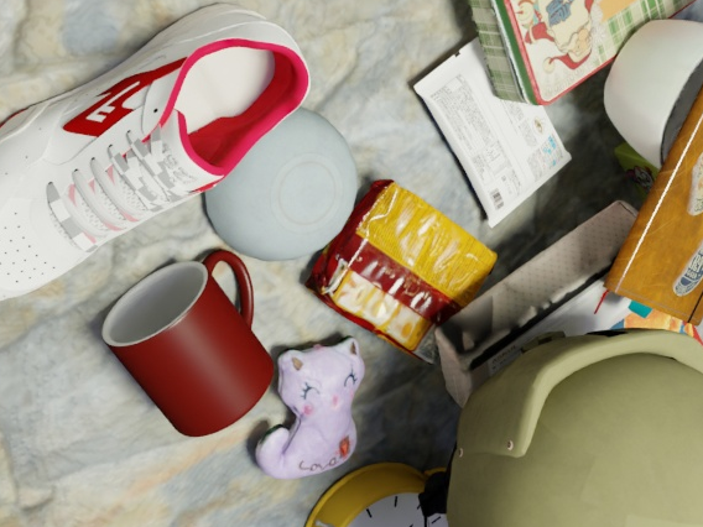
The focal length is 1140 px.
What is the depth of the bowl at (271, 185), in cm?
74.3
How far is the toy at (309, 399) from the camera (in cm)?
79.0
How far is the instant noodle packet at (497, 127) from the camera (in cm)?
84.1
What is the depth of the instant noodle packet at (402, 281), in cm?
81.4
